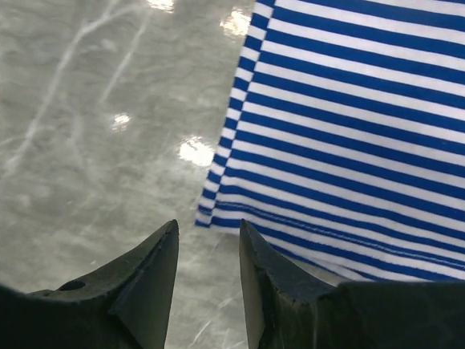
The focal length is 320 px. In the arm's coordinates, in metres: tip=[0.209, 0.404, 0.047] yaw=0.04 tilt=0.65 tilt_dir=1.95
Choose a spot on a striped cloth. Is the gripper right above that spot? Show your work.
Striped cloth: at (341, 156)
Where the gripper would land: (223, 209)
Offset right in the image ≈ 0.059 m
Offset up in the image ≈ 0.033 m
Image right, in the arm's axes = (cos(yaw), sin(yaw)) = (cos(0.04), sin(0.04)) = (0.999, 0.040)
Image up, in the arm's axes = (-sin(yaw), cos(yaw)) = (-0.040, 0.999)
Move = offset right × image right + offset up × image up = 0.059 × (0.999, 0.040) + 0.033 × (-0.040, 0.999) = (0.058, 0.035) m
Goal = tip + move = (0.209, 0.404) + (0.058, 0.035) = (0.267, 0.439) m
Distance to move = √(0.058² + 0.035²) = 0.068 m
Lined up (within 0.02 m)? 0.068 ≥ 0.02, so no
